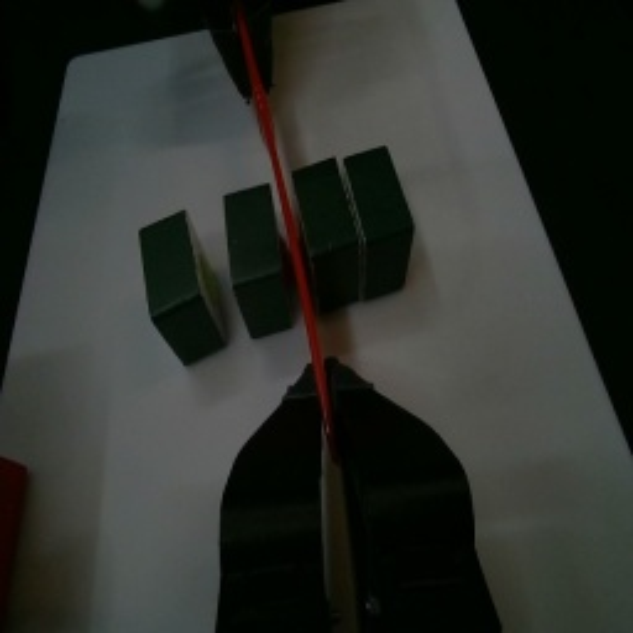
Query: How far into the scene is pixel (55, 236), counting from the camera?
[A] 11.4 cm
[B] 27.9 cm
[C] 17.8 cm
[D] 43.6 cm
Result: C
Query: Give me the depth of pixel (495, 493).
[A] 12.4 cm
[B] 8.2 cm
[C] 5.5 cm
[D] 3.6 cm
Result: A
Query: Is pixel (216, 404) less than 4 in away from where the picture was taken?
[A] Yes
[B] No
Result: B
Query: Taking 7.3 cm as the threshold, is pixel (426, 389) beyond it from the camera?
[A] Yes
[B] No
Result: A
